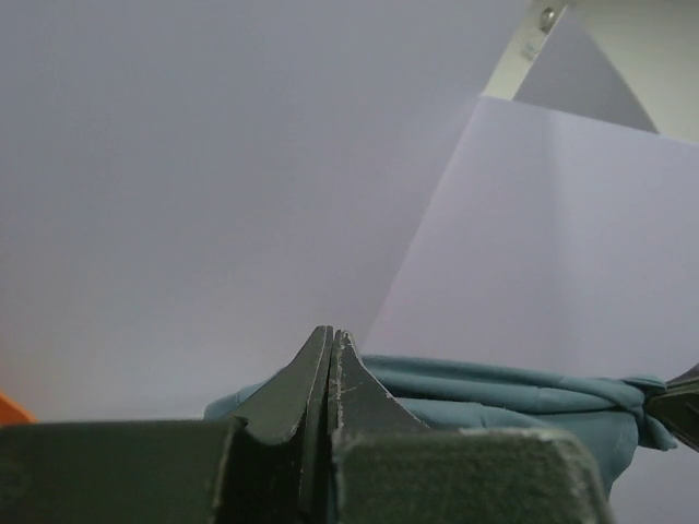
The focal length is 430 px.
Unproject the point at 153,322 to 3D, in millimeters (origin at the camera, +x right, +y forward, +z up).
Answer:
(-390, 812, -109)

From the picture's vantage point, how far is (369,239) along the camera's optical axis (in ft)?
3.455

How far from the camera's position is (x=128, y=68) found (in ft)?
1.878

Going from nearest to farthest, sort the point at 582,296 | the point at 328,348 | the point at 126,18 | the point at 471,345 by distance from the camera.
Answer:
the point at 328,348 < the point at 126,18 < the point at 582,296 < the point at 471,345

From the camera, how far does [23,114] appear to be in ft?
1.716

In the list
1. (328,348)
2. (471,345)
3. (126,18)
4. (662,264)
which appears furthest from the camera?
(471,345)

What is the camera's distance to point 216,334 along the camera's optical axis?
91.4 centimetres

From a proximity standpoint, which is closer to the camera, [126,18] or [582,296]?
[126,18]

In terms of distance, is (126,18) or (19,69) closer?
(19,69)

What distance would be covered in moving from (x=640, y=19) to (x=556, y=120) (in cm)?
124.7

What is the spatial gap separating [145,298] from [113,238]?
0.440 ft

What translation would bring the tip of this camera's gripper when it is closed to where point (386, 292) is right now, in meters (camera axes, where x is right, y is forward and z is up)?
(0.090, 1.043, -0.049)

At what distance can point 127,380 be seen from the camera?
32.91 inches

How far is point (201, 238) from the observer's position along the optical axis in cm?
79.1

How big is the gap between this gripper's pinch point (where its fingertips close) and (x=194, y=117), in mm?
632

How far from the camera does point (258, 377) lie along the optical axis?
1.048 m

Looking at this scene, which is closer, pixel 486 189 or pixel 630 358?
pixel 630 358

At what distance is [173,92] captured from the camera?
626mm

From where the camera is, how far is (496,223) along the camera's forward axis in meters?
0.997

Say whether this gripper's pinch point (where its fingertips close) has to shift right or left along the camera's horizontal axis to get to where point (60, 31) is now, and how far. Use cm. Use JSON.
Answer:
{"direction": "left", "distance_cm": 35.2}

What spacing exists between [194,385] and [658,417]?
0.859 meters

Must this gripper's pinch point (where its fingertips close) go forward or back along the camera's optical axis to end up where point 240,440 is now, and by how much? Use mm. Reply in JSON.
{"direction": "back", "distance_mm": 109}

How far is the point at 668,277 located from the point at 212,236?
831mm

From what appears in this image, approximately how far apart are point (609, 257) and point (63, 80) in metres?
0.933

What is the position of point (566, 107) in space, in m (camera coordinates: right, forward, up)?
(0.543, 1.092, 0.409)

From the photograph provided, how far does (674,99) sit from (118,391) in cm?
202.5

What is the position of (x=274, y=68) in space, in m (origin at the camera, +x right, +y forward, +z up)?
(-0.135, 0.699, 0.326)
